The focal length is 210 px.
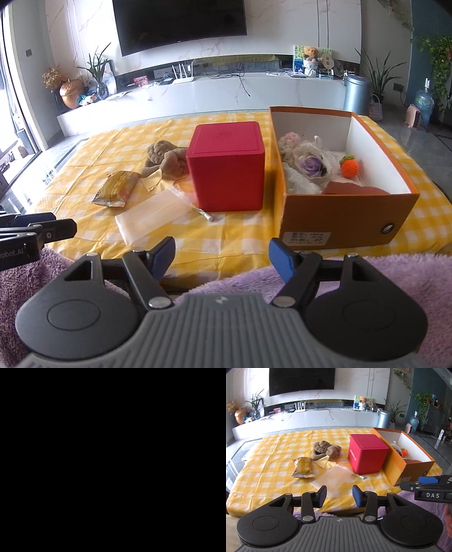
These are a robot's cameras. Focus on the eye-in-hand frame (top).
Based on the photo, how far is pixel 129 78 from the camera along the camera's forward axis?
1891mm

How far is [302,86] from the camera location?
1.623m

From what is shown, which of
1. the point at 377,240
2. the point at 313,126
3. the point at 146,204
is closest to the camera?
the point at 377,240

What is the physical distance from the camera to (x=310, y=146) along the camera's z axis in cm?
36.0

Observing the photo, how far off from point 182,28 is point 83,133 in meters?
1.588

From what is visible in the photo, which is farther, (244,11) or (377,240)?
(244,11)

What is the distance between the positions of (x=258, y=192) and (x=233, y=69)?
1.864 m

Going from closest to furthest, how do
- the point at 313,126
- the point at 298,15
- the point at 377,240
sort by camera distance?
the point at 377,240 < the point at 313,126 < the point at 298,15

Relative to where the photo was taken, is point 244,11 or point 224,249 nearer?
point 224,249

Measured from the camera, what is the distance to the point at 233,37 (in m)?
1.571

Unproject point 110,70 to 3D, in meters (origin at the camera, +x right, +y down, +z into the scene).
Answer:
(-1.213, -1.274, 1.762)

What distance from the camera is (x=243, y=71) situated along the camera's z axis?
70.18 inches

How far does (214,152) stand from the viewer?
0.312 m

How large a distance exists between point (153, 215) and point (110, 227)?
0.316 feet

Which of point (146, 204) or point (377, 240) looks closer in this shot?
point (377, 240)

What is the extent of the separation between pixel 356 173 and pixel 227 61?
182.6 centimetres

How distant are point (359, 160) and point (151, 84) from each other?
1998 mm

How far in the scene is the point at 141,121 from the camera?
6.234 feet

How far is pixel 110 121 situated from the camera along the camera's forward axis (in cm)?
193.6

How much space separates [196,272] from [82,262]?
24.2 cm

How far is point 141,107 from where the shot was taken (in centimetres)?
184.3

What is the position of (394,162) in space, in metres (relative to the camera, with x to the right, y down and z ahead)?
(0.285, -0.046, 0.264)

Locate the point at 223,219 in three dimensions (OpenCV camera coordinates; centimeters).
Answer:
(0.1, 5.1, 36.6)
